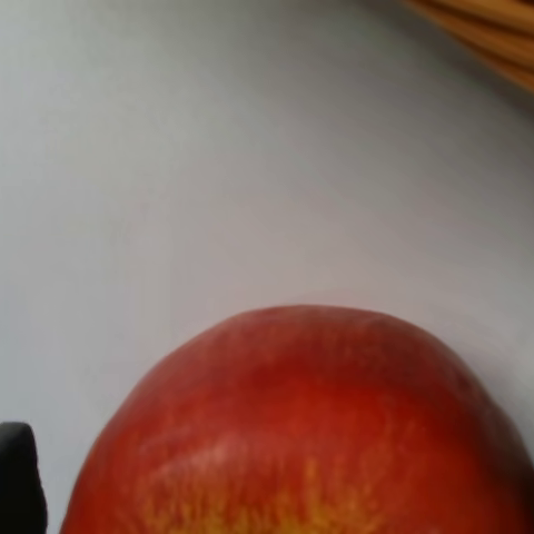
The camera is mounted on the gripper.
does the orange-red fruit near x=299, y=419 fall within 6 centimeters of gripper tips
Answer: Yes
